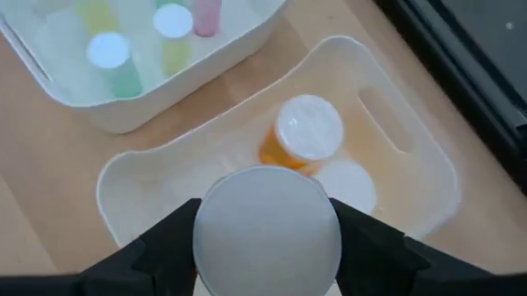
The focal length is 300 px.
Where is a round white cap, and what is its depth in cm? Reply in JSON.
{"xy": [173, 18], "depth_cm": 20.1}
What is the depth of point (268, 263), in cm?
8.6
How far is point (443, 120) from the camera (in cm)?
29.1
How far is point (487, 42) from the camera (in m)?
0.311
